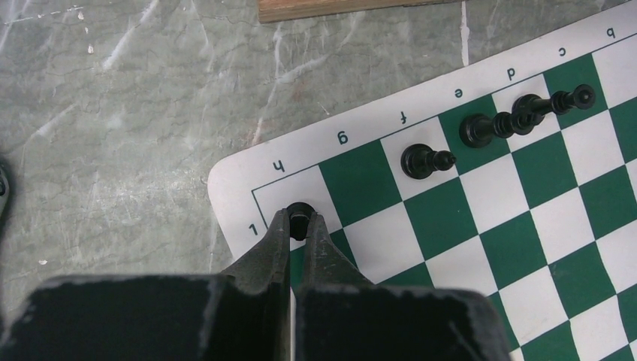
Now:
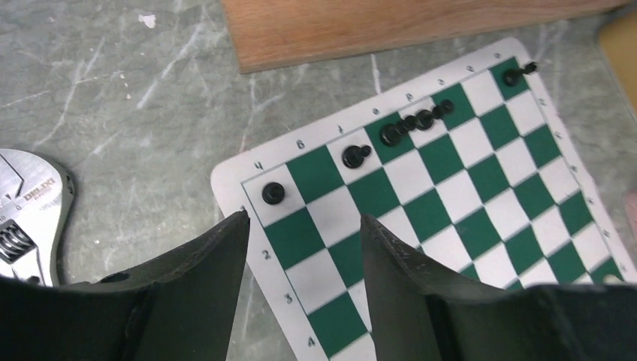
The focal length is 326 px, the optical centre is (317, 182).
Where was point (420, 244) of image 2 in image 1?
[498, 291]
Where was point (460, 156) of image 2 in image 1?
[573, 167]
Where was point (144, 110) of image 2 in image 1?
[114, 73]
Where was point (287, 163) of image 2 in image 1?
[320, 164]
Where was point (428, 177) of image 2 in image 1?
[522, 195]
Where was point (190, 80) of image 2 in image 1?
[184, 29]
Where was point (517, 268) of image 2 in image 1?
[631, 333]
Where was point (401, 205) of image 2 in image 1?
[478, 234]
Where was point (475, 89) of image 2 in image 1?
[612, 66]
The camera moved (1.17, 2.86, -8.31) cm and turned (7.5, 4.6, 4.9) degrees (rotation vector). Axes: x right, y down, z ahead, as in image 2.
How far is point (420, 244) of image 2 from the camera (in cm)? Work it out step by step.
Match in image 1: (498, 291)
Lens distortion: small
With the camera's turn undone = (498, 291) rotated by (-7.5, -4.6, -4.9) degrees = (484, 320)
Shift in y = 320 - 244 = 76 px
Pixels from centre = 320 - 182 = 138 px
Depth = (focal length * move down - pixels from centre * move ahead) / shift = (326 * 2.86 - 138 * (-8.31)) / 76 = (932.36 - (-1146.78)) / 76 = 2079.14 / 76 = 27.4 cm
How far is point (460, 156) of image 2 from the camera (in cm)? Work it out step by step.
Match in image 1: (573, 167)
Lens distortion: small
With the camera's turn undone = (573, 167) rotated by (-7.5, -4.6, -4.9) degrees = (532, 190)
Shift in x = 532 - 460 = 72 px
Pixels from centre = 532 - 317 = 215 px
Depth = (focal length * move right - pixels from centre * move ahead) / shift = (326 * 1.17 - 215 * (-8.31)) / 72 = (381.42 - (-1786.65)) / 72 = 2168.07 / 72 = 30.1 cm
